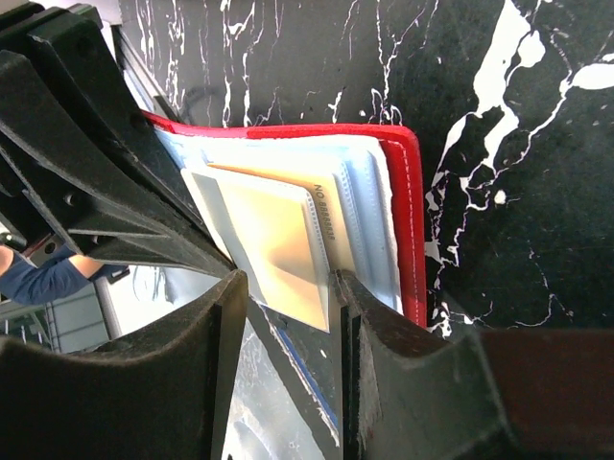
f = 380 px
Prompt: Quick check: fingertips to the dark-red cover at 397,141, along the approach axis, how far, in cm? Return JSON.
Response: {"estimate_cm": 0.8}

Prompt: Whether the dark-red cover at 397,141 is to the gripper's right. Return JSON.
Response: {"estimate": true}

